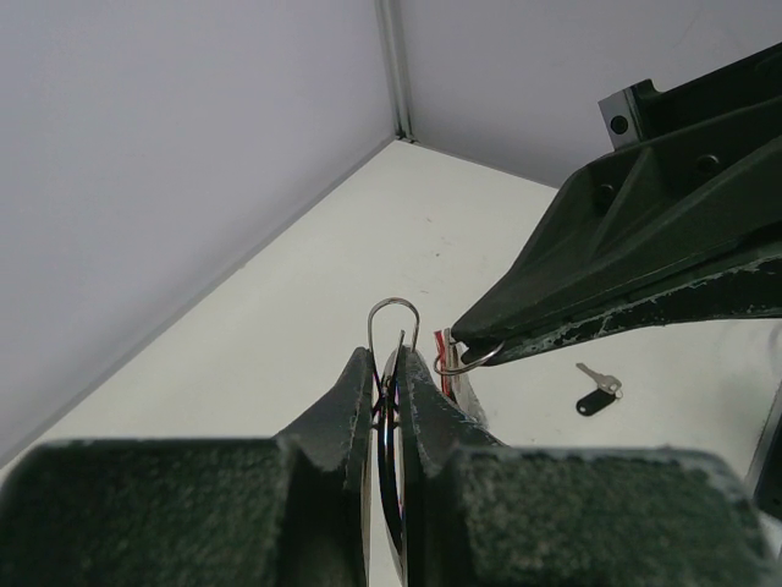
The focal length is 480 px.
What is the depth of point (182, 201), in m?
0.68
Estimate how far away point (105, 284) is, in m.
0.64
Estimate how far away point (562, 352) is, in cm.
58.3
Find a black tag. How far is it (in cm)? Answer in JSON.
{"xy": [590, 404], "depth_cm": 53.3}
